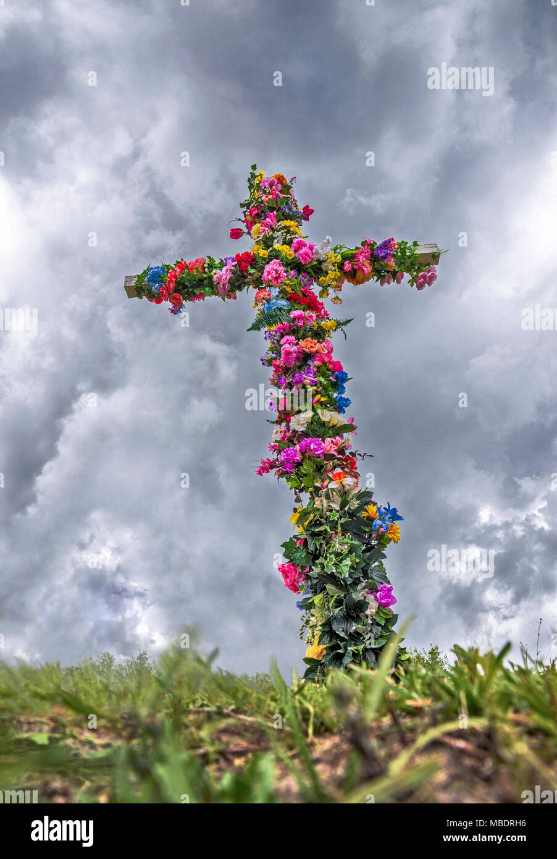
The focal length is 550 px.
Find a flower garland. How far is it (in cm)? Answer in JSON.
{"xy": [312, 409], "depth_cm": 179.6}
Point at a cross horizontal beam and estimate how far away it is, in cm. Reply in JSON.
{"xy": [422, 251], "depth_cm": 212.5}
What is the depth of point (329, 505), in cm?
164.4
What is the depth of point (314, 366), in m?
1.846
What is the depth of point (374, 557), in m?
1.630
